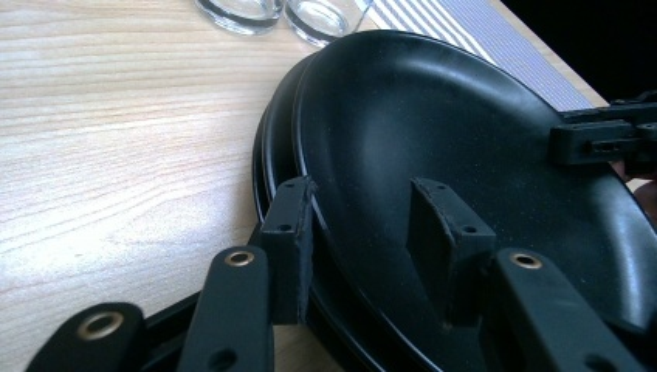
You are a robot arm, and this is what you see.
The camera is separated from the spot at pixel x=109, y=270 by 11.7cm.
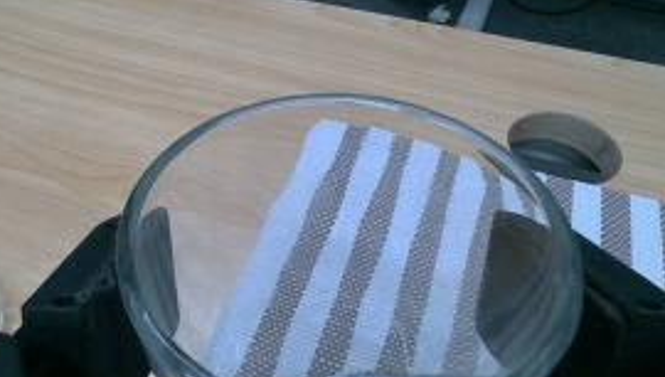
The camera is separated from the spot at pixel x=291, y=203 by 11.7cm.
